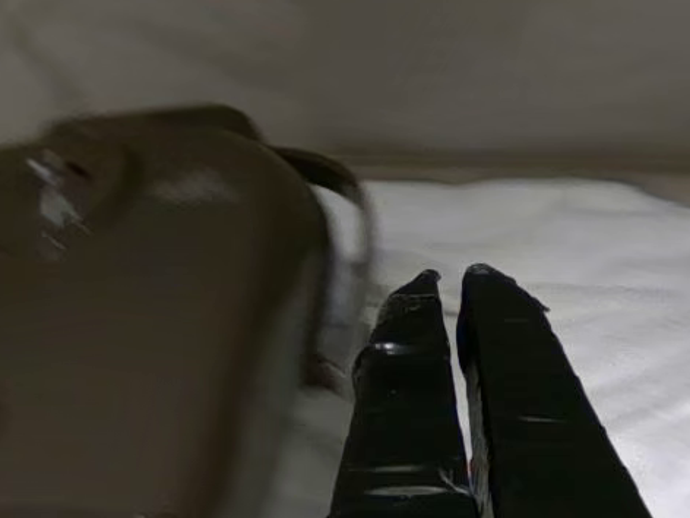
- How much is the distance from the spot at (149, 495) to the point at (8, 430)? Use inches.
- About 3.0 inches, straight-line.
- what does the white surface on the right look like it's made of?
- fabric, like a sheet
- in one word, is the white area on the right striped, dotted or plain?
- plain
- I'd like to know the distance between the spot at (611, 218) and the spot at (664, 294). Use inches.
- Roughly 3.0 inches in a straight line.
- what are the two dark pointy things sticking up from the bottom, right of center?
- black gripper fingers
